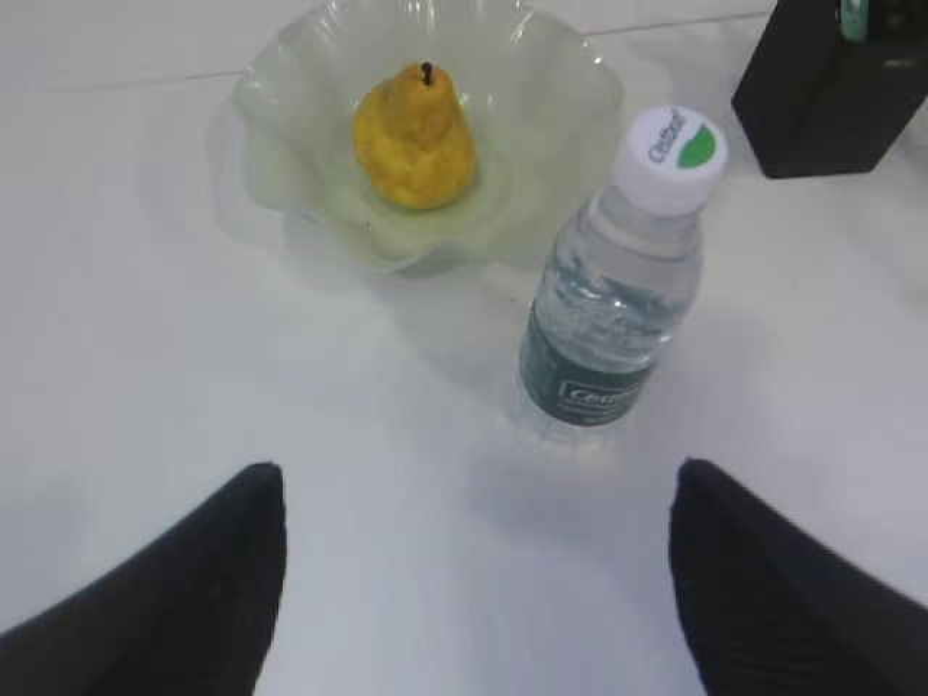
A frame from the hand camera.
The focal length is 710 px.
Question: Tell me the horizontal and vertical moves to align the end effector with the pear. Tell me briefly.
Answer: You point straight at the pear after moving 3.1 centimeters left and 3.1 centimeters up.

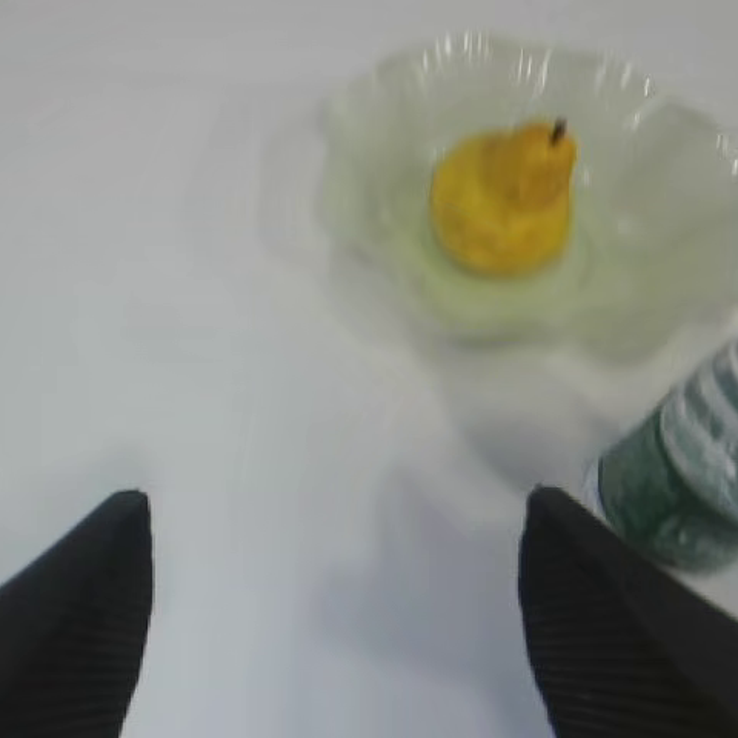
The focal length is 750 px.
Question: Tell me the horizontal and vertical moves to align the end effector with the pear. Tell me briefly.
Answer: You point straight at the pear after moving 7.8 centimeters right and 1.1 centimeters up.

